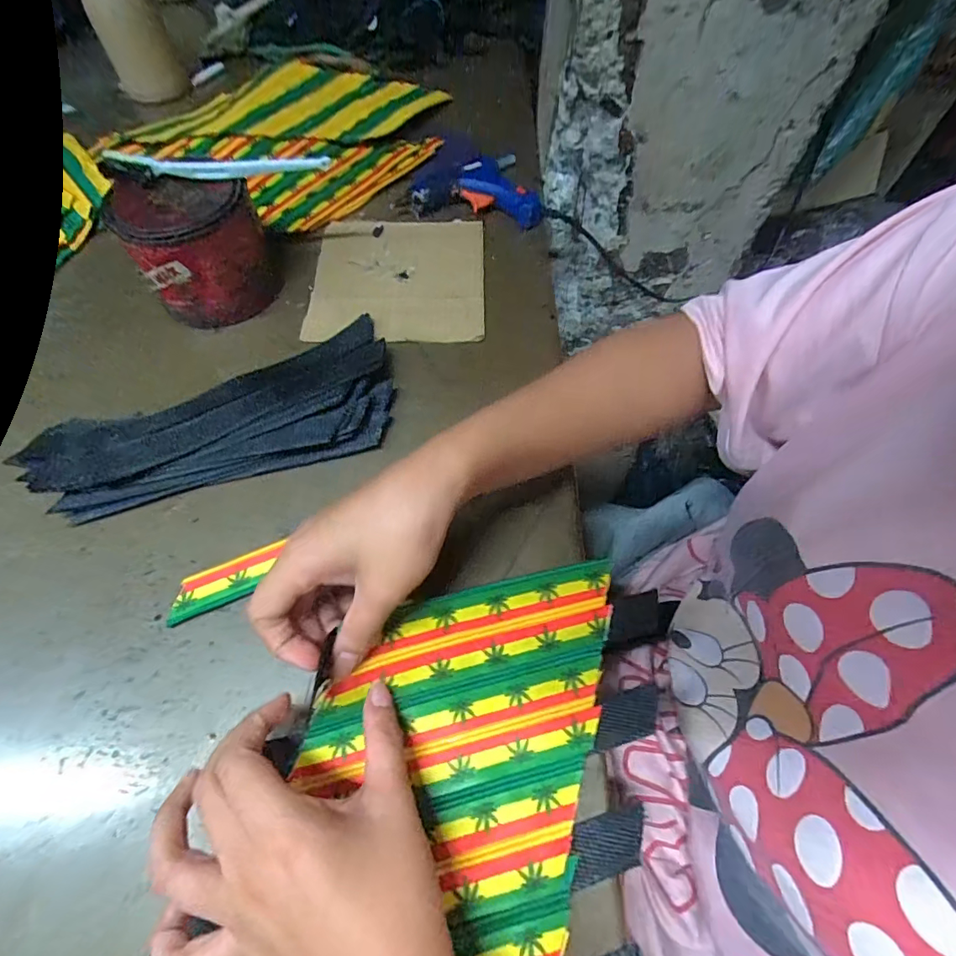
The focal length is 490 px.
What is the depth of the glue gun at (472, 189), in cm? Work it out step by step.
Edge pixels: (410, 188), (544, 207)
Real size parallel to the image plane ≈ 13.6 cm
Apparent size = √((544 - 410)² + (207 - 188)²) = 135 px
Distance from the camera = focal length · real size / apparent size = 490 · 13.6 / 135 = 49.4 cm
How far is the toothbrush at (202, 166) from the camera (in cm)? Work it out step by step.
Edge pixels: (105, 162), (328, 168)
Real size parallel to the image plane ≈ 17.0 cm
Apparent size = √((328 - 105)² + (168 - 162)²) = 223 px
Distance from the camera = focal length · real size / apparent size = 490 · 17.0 / 223 = 37.4 cm
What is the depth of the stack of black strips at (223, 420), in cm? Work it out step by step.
Edge pixels: (26, 488), (389, 359)
Real size parallel to the image plane ≈ 28.2 cm
Apparent size = √((389 - 26)² + (488 - 359)²) = 385 px
Distance from the camera = focal length · real size / apparent size = 490 · 28.2 / 385 = 35.9 cm
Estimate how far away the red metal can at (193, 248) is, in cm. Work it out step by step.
Edge pixels: (121, 244), (277, 244)
Real size parallel to the image plane ≈ 12.7 cm
Apparent size = 277 - 121 = 156 px
Distance from the camera = focal length · real size / apparent size = 490 · 12.7 / 156 = 39.9 cm
